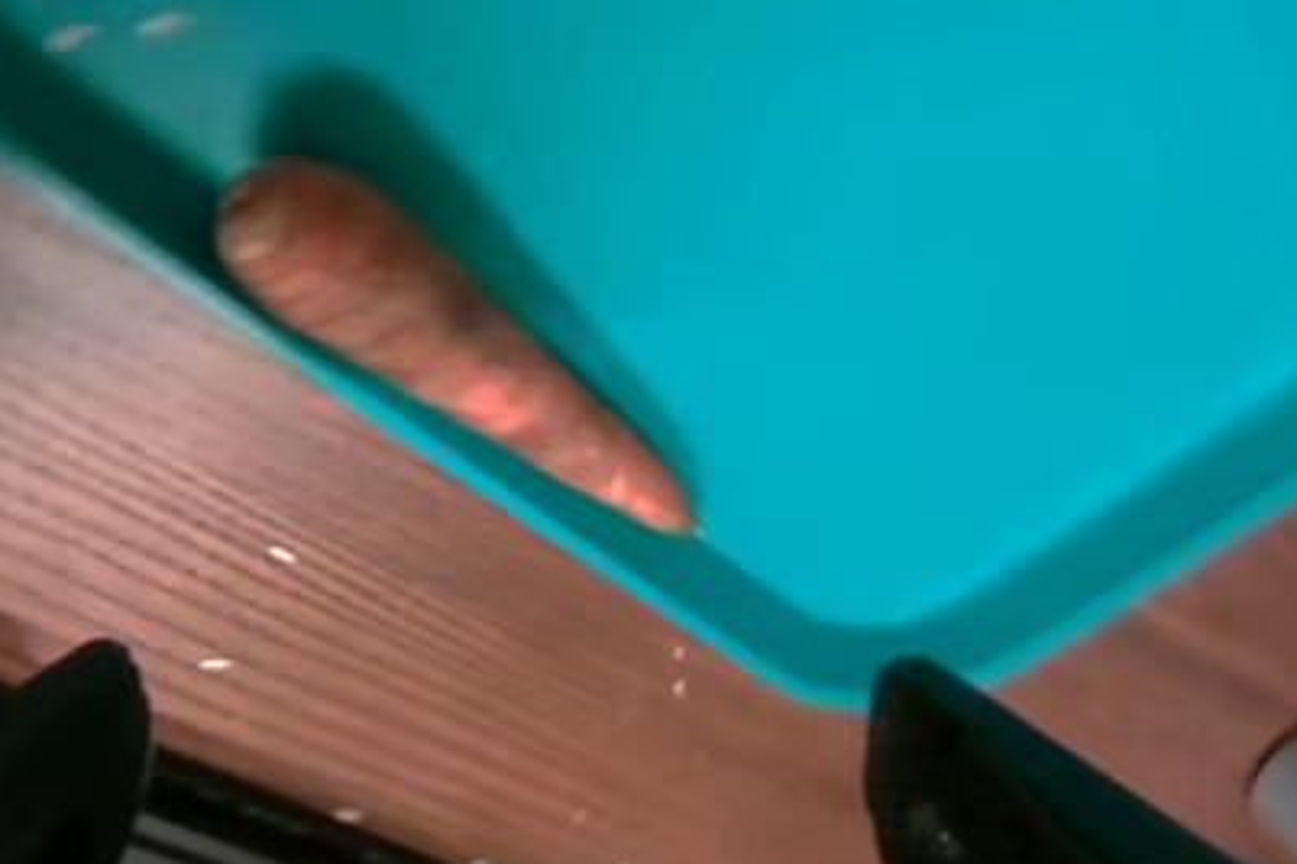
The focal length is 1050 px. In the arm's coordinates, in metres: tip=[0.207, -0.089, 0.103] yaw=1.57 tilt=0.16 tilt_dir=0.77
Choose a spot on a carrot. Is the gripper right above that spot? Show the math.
Carrot: at (331, 257)
Spot straight below the gripper: (438, 180)
Gap right in the image ≈ -0.018 m
Gap up in the image ≈ -0.001 m
Image right, in the arm's axes = (cos(yaw), sin(yaw)) = (cos(1.57), sin(1.57)) = (0.001, 1.000)
Image up, in the arm's axes = (-sin(yaw), cos(yaw)) = (-1.000, 0.001)
Move = gap right × image right + gap up × image up = -0.018 × (0.001, 1.000) + (-0.001) × (-1.000, 0.001) = (0.001, -0.018) m
New position = tip + move = (0.207, -0.089) + (0.001, -0.018) = (0.208, -0.107) m
Length of the move = √(0.001² + (-0.018)²) = 0.018 m
Lined up (within 0.02 m)? 0.018 < 0.02, so yes
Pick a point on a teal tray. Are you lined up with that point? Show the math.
Teal tray: at (994, 179)
Spot straight below the gripper: (438, 180)
Gap right in the image ≈ 0.106 m
Gap up in the image ≈ -0.004 m
Image right, in the arm's axes = (cos(yaw), sin(yaw)) = (cos(1.57), sin(1.57)) = (0.001, 1.000)
Image up, in the arm's axes = (-sin(yaw), cos(yaw)) = (-1.000, 0.001)
Move = gap right × image right + gap up × image up = 0.106 × (0.001, 1.000) + (-0.004) × (-1.000, 0.001) = (0.004, 0.106) m
New position = tip + move = (0.207, -0.089) + (0.004, 0.106) = (0.211, 0.017) m
Length of the move = √(0.004² + 0.106²) = 0.106 m
Lined up (within 0.02 m)? 0.106 ≥ 0.02, so no
